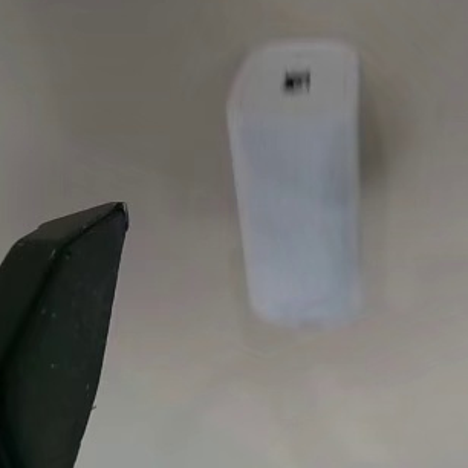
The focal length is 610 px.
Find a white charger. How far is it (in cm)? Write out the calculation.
Location: (299, 182)
Opposite edges: (235, 183), (359, 183)
Span in the image = 359 - 235 = 124 px
True span ≈ 2.5 cm
Depth = focal length × true span / span in the image = 610 × 2.5 / 124 = 12.3 cm
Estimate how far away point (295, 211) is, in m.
0.12
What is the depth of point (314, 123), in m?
0.12
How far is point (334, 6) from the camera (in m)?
0.12
